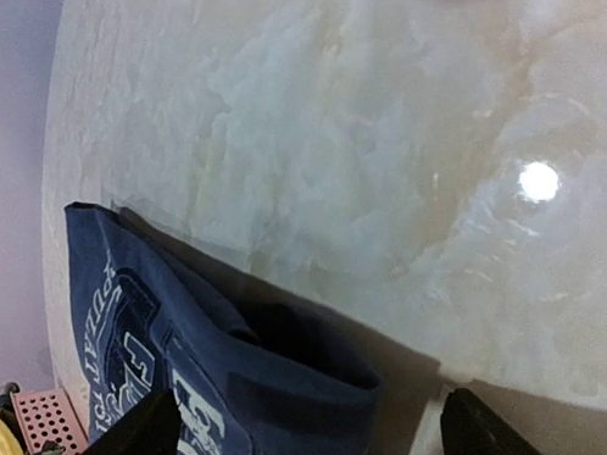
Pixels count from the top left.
> What's the z-distance of the spot at column 514, row 272 from the camera?
Its depth is about 3.3 inches.
> What's farther from the viewpoint: the spot at column 350, row 256 or the spot at column 562, row 173?
The spot at column 350, row 256, by depth.
> How far away from the viewer does the spot at column 224, row 415 sit?
I'd say 4.9 inches.
> dist the spot at column 224, row 415 to the spot at column 514, row 272?
Just about 3.8 inches.
> distance the spot at column 562, row 173 and the spot at column 582, row 214
I'd say 0.4 inches.
